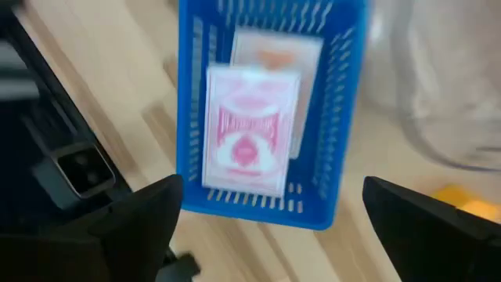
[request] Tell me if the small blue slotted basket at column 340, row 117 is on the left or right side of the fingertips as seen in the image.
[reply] right
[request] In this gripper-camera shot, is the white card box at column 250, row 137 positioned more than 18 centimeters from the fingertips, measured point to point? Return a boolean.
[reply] false
